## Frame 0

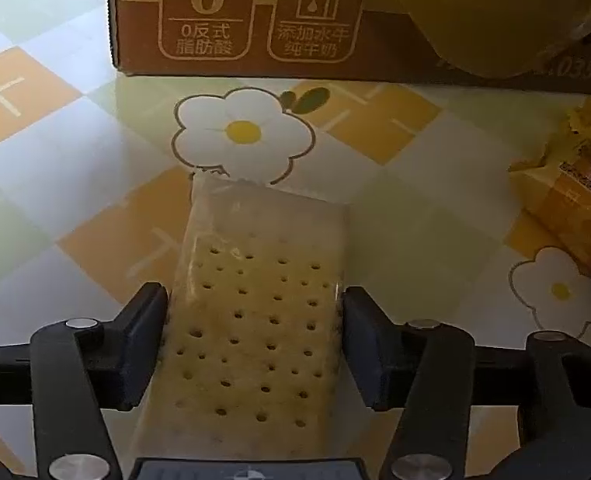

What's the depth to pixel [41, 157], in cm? 19.9 centimetres
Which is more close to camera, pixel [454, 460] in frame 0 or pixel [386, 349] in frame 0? Pixel [454, 460] in frame 0
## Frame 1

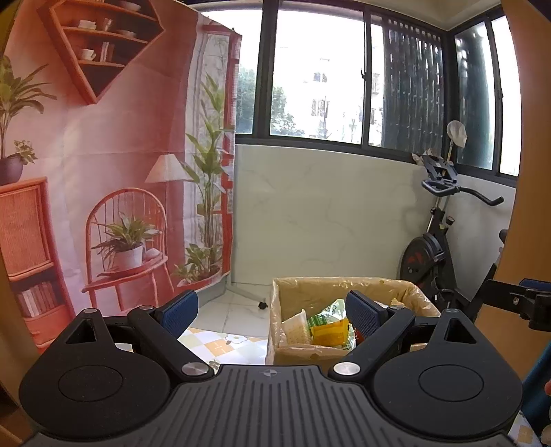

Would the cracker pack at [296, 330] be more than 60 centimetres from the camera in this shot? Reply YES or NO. NO
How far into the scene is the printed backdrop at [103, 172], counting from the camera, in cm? 76.7 centimetres
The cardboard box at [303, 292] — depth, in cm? 48.3 centimetres
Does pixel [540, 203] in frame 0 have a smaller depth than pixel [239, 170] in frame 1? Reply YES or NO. YES
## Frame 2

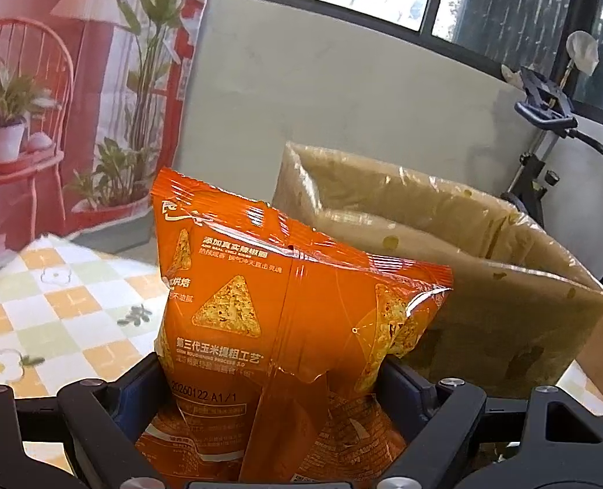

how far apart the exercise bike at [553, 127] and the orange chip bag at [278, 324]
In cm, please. 122.6 centimetres
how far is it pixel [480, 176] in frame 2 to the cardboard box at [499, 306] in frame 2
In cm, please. 163.5 centimetres
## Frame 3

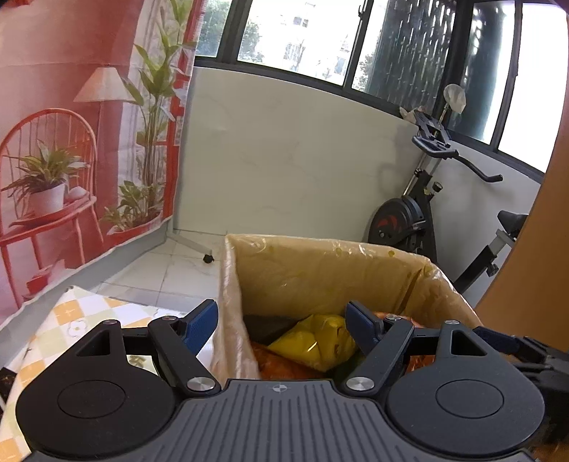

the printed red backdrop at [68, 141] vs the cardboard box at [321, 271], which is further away The printed red backdrop
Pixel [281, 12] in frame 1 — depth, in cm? 139.9 centimetres
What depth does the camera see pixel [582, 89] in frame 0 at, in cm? 27.9 centimetres
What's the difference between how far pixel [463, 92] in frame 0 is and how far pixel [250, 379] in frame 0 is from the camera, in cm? 12.8 centimetres
